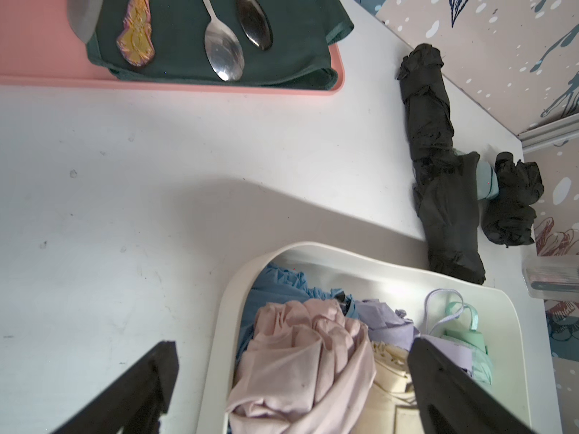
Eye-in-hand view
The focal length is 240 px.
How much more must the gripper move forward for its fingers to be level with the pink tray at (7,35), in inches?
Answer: 5.3 inches in the pointing direction.
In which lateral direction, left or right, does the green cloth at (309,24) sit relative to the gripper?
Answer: I'd say right.
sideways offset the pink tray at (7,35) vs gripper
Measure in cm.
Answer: 19.4 centimetres to the left, roughly.
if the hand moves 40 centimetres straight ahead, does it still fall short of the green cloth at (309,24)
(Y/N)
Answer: N
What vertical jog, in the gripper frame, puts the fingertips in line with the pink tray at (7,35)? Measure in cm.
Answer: Move 11.4 centimetres up.
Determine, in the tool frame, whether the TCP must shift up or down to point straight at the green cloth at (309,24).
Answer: Move the gripper up.
